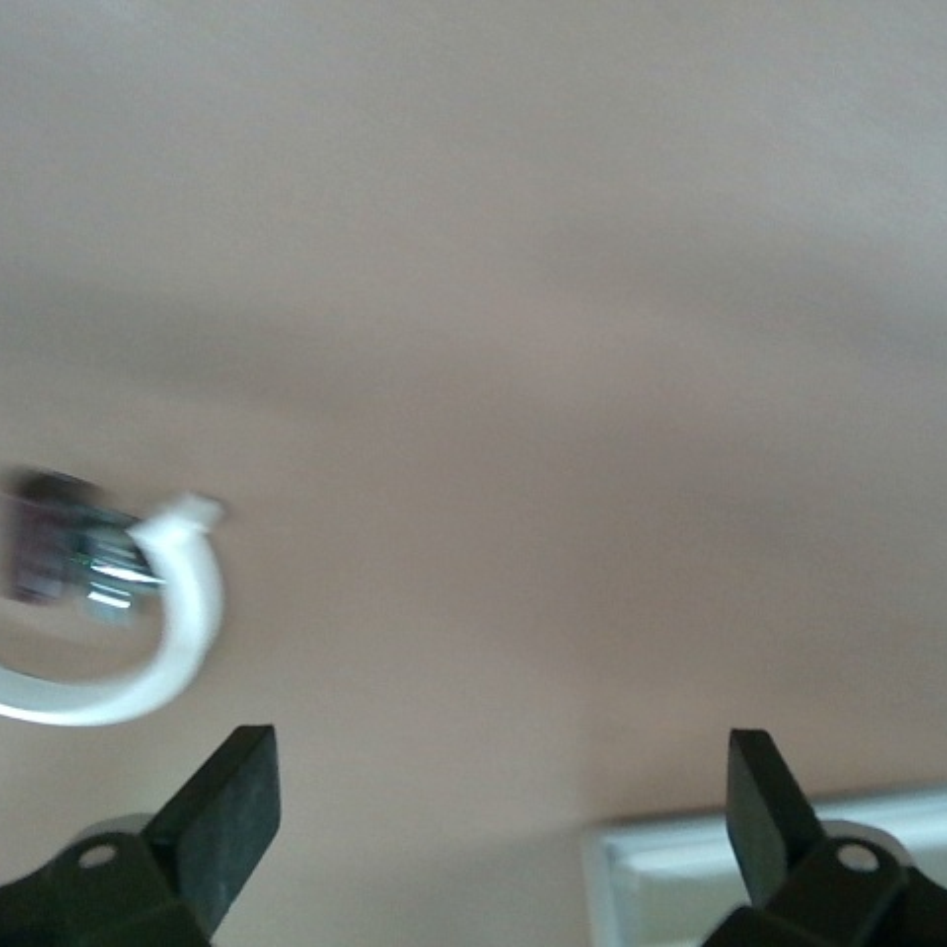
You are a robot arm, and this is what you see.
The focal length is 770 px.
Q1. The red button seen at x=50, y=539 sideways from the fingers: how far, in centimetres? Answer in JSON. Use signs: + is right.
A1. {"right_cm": -22.9}

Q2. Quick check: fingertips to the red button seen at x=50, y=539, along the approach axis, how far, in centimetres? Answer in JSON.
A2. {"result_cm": 19.9}

